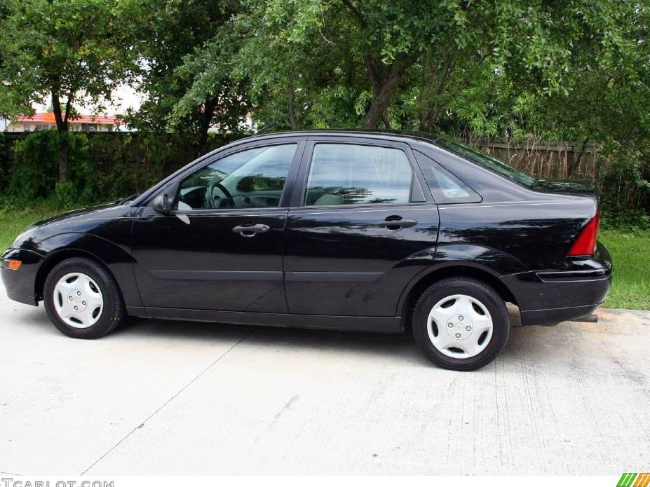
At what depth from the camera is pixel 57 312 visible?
558 centimetres

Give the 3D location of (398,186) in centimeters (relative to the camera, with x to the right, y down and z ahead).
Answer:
(52, -41, 495)

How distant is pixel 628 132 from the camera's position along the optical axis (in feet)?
34.5

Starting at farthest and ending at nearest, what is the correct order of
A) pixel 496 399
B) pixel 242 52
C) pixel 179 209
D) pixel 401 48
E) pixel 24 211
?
pixel 24 211 > pixel 242 52 > pixel 401 48 > pixel 179 209 > pixel 496 399

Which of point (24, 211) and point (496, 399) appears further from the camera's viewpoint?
point (24, 211)

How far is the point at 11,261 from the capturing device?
5.70 metres

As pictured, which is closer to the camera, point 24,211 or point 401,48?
point 401,48

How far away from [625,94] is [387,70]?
3.14 metres

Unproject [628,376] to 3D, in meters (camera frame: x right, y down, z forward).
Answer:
(2.09, 0.92, 4.80)

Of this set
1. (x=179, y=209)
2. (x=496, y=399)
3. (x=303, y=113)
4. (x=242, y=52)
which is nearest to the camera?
(x=496, y=399)

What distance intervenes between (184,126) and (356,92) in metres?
4.01

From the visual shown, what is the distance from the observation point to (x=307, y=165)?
5.14 metres

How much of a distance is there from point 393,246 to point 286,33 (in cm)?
323

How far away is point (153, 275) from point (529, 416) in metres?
2.90

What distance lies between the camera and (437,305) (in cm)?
480

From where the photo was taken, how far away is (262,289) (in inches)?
201

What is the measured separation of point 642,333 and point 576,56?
342 centimetres

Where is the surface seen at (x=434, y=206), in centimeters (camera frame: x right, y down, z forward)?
(76, -26, 482)

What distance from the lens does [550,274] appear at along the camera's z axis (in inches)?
182

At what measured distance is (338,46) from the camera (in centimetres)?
918

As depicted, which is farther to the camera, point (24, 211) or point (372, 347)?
point (24, 211)

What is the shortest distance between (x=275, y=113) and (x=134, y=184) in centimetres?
430

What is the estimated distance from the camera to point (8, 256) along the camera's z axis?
5728 mm
